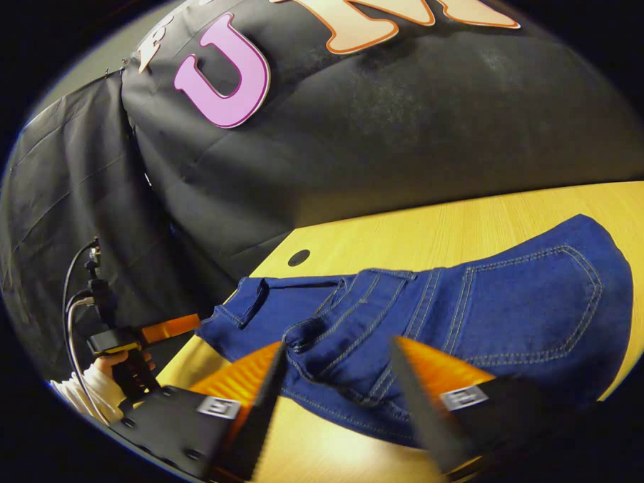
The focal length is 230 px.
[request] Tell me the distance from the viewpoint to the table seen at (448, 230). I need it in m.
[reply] 0.341 m
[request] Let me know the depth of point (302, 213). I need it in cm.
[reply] 59.6 cm
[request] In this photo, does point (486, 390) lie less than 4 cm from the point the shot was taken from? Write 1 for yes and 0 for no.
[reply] 0
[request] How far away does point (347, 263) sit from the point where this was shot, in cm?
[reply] 41.1 cm
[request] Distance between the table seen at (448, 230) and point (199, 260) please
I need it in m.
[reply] 0.874 m
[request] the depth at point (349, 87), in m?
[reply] 0.314 m
